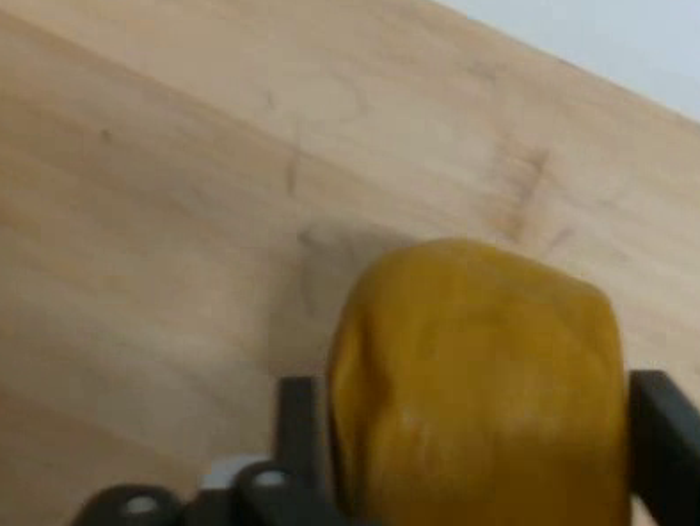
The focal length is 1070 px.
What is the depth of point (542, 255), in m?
0.241
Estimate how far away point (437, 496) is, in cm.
17.2
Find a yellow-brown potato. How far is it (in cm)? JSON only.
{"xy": [477, 370], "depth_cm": 18.0}
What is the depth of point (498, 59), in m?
0.248
